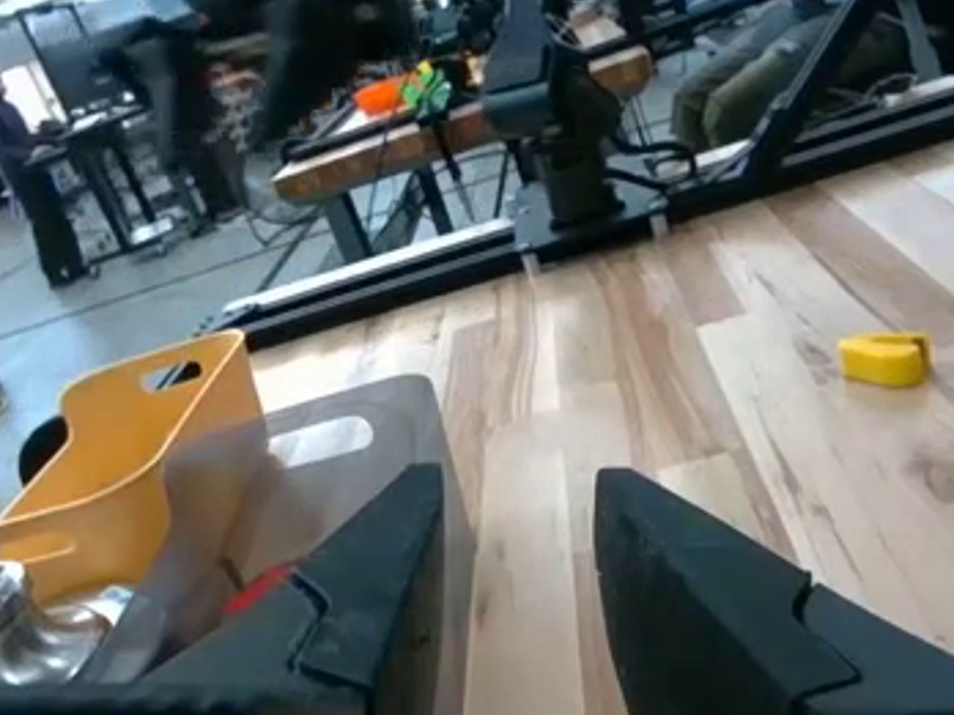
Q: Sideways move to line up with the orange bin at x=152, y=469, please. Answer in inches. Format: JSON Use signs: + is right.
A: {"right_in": -6.1}
